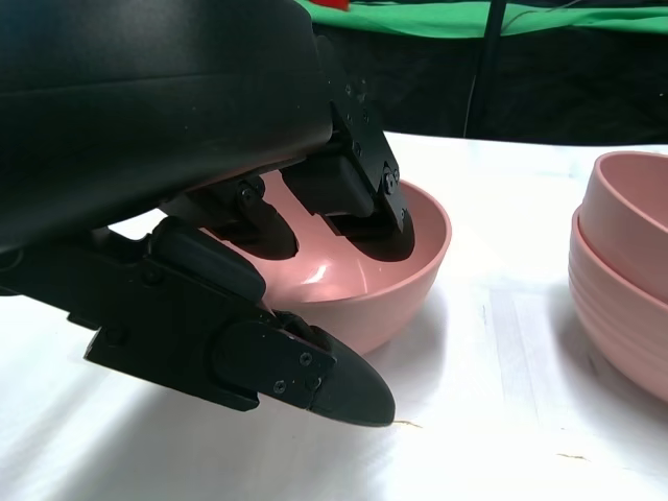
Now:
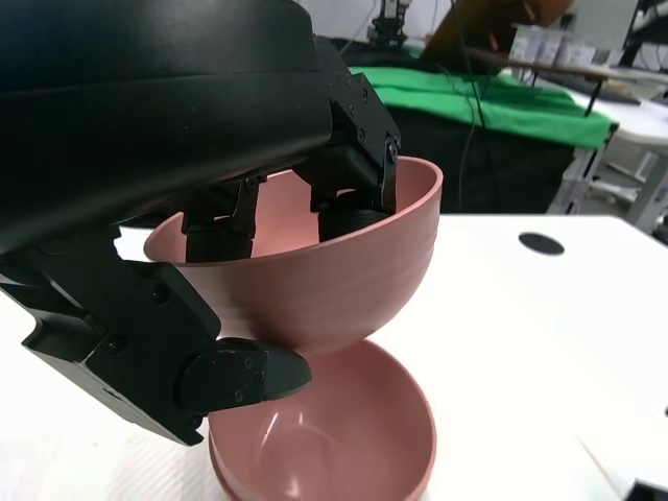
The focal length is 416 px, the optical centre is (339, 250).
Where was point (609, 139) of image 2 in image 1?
out of view
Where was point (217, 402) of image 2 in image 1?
on the gripper
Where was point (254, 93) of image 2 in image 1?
on the gripper
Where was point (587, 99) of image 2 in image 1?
out of view
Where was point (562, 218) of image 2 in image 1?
out of view
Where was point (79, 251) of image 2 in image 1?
on the gripper
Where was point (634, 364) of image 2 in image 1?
out of view
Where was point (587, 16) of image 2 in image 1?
out of view
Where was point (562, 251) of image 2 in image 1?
out of view
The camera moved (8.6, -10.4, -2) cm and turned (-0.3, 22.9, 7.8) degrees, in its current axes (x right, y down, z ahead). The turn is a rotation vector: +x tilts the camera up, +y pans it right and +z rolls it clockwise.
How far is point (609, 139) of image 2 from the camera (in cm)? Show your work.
Match in image 1: out of view, so can't triangulate
Estimated depth ≈ 89.7 cm
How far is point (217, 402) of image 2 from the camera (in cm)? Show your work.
Match in image 1: it moves with the camera, so can't triangulate
Estimated depth ≈ 9.9 cm
